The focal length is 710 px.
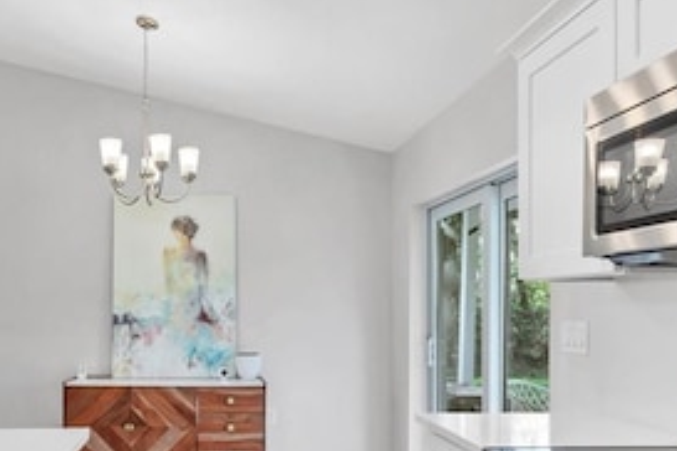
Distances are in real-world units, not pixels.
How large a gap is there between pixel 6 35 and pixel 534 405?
382 cm

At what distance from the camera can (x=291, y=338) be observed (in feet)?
17.0

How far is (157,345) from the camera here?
4.91 metres

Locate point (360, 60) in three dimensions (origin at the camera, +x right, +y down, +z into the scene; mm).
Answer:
(73, -816, 3782)

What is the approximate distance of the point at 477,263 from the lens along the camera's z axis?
4287 mm

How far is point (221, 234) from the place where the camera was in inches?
201

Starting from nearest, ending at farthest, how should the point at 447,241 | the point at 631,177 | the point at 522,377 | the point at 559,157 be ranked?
the point at 631,177, the point at 559,157, the point at 522,377, the point at 447,241

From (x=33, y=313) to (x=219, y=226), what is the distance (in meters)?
1.50

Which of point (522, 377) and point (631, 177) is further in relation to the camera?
point (522, 377)

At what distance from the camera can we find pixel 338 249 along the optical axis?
5.30 metres

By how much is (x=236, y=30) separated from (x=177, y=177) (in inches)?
66.4

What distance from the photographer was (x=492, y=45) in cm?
336

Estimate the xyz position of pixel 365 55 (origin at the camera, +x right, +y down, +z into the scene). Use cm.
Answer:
(10, -82, 370)

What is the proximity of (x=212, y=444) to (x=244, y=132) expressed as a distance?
224cm

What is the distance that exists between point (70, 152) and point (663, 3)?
414 cm

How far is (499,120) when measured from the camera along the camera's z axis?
11.9 feet

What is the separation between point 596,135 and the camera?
1965mm

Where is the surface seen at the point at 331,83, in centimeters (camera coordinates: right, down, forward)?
(-8, -79, 418)

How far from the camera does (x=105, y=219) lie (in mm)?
4985

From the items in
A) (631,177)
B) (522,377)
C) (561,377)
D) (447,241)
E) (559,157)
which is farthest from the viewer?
(447,241)

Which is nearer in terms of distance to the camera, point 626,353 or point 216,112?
point 626,353

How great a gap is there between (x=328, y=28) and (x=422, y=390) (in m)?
2.56
